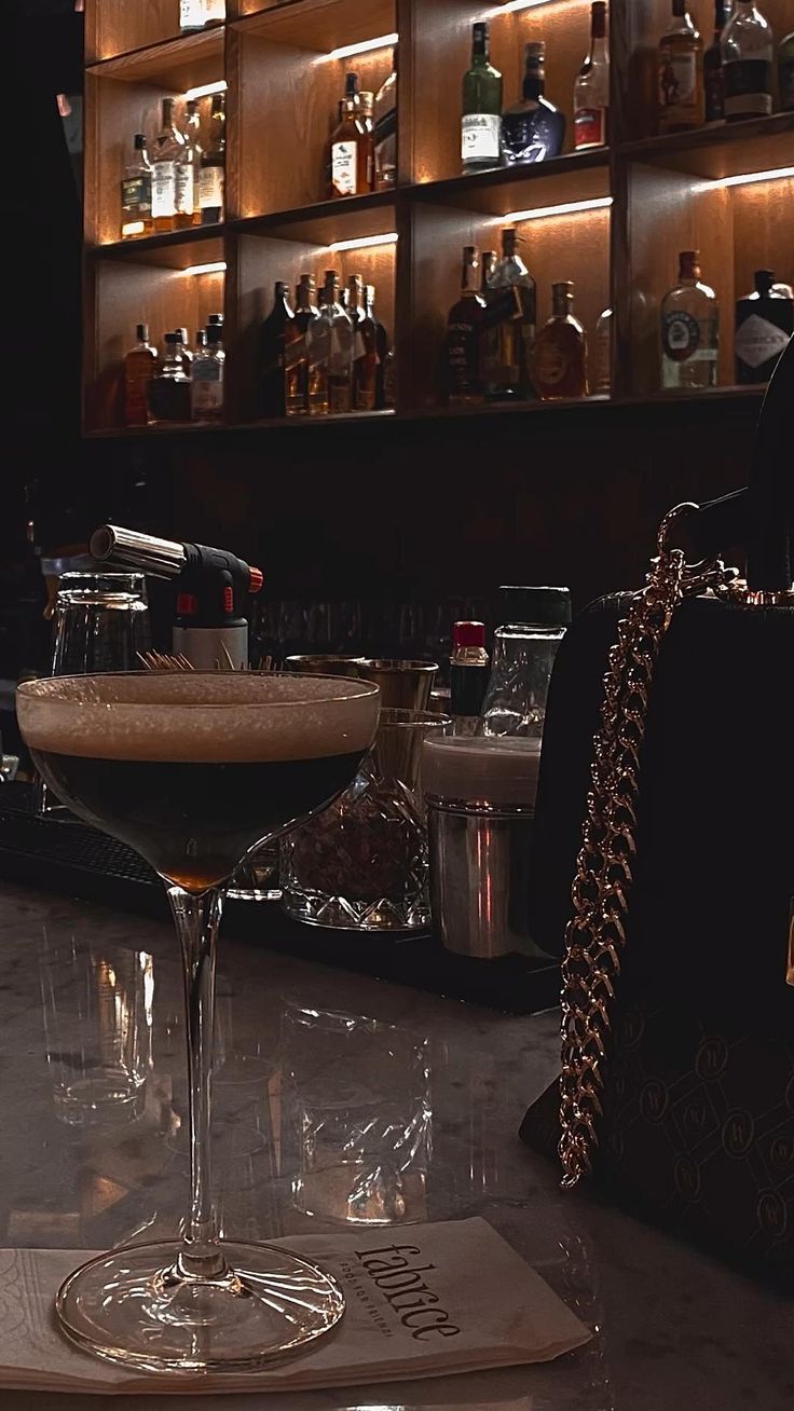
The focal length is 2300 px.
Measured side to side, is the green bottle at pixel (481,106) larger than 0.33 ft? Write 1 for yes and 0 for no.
0
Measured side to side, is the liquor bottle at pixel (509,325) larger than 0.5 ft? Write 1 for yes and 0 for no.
0
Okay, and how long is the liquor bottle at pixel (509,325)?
1.0 ft
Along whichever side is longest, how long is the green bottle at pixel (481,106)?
0.9 ft
